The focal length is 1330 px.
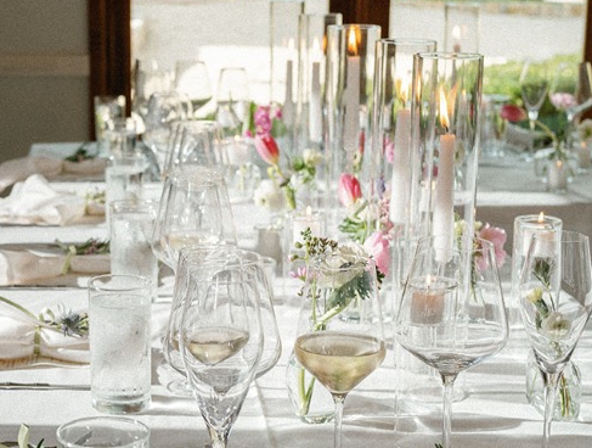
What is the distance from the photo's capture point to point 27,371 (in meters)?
1.84

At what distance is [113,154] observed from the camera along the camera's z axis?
122 inches

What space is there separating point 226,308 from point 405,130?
0.76 meters

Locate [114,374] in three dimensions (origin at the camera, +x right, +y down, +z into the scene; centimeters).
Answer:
(-23, 19, 170)

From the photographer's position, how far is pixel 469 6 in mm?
5900

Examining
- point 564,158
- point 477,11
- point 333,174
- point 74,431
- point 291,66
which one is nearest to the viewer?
point 74,431

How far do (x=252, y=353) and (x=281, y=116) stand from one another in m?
2.30

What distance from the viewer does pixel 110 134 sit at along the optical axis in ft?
11.7

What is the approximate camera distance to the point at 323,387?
64.9 inches

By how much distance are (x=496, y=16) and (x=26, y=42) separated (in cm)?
208

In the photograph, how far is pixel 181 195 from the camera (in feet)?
6.81

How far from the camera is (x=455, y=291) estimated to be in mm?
1483

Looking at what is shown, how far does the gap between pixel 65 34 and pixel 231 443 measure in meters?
4.07

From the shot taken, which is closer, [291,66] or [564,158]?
[291,66]

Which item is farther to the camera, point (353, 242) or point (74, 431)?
point (353, 242)

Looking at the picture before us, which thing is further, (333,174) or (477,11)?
(477,11)

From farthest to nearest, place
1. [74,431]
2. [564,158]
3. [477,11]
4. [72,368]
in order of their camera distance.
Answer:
[477,11] > [564,158] > [72,368] > [74,431]

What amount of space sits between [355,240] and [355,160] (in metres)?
0.43

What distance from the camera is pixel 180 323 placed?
129 cm

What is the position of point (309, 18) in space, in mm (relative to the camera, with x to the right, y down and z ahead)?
(29, -468, 3083)

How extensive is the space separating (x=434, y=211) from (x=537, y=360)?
354mm

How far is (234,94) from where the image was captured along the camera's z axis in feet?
11.6

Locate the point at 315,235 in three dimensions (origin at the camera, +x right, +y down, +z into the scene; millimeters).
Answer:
(29, 18, 2057)
